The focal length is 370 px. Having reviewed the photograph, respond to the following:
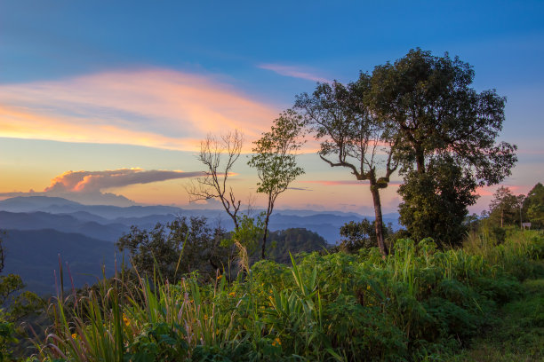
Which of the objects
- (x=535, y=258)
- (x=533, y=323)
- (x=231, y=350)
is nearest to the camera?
(x=231, y=350)

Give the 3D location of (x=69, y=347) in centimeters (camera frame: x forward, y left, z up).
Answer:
(238, 131, -108)

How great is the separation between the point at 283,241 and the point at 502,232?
81.6 feet

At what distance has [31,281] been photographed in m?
55.4

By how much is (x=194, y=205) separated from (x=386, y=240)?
10511 mm

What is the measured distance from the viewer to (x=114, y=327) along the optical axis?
8.23ft

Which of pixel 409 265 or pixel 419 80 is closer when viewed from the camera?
pixel 409 265

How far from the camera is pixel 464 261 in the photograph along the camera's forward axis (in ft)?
19.1

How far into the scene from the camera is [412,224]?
15.5 m

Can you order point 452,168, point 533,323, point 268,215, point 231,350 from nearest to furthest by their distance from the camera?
1. point 231,350
2. point 533,323
3. point 452,168
4. point 268,215

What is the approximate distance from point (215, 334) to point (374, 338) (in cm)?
148

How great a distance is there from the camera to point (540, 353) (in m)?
3.56

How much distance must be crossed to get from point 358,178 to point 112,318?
17.2 meters

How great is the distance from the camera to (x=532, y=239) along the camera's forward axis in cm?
930

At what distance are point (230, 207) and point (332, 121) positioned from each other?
7.24 meters

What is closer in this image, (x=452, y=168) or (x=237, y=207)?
(x=452, y=168)

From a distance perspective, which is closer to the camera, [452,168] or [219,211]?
[452,168]

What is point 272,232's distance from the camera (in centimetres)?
3894

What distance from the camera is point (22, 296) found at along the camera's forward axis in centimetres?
1402

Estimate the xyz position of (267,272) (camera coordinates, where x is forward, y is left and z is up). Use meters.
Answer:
(3.85, 0.05, -0.96)

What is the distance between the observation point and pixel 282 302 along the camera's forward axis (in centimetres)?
323

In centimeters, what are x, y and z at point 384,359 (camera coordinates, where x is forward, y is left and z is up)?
(335, -102, -163)

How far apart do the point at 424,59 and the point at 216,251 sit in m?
13.6
